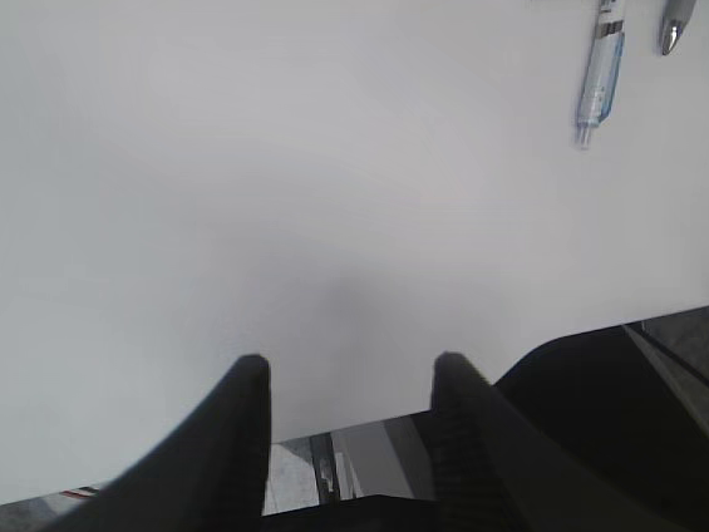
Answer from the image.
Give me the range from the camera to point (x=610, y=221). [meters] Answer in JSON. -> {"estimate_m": 0.304}
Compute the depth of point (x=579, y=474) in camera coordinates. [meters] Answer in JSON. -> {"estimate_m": 0.080}
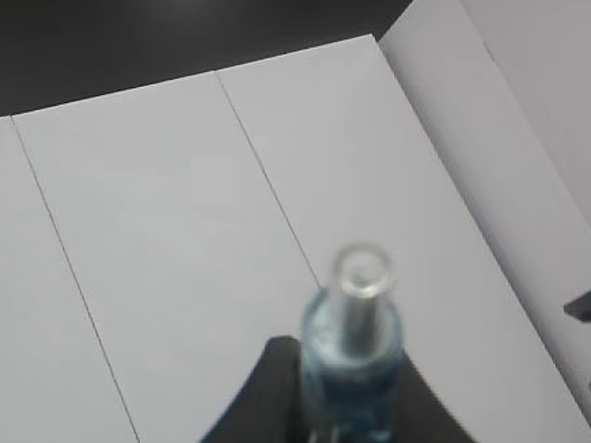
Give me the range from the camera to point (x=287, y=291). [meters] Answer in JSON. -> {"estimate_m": 1.151}
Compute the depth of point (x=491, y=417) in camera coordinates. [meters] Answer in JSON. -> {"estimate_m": 1.202}
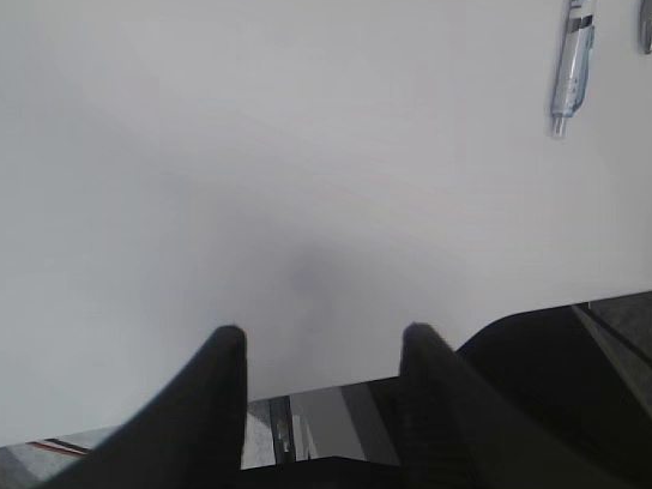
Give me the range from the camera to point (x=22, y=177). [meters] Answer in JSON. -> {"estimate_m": 0.266}
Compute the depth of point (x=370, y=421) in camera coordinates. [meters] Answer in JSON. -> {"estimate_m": 0.674}
